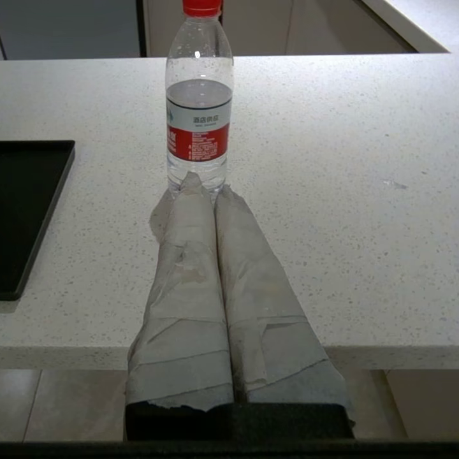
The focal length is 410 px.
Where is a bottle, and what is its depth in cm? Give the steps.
Location: (199, 59)
Edge pixels: (166, 97), (231, 97)
Size in pixels = 231 - 166 = 65 px
Physical size ≈ 5.8 cm
Distance = focal length · physical size / size in pixels = 410 · 5.8 / 65 = 36.6 cm
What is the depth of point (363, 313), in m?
0.340
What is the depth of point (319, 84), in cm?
64.5
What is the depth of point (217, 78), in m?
0.354
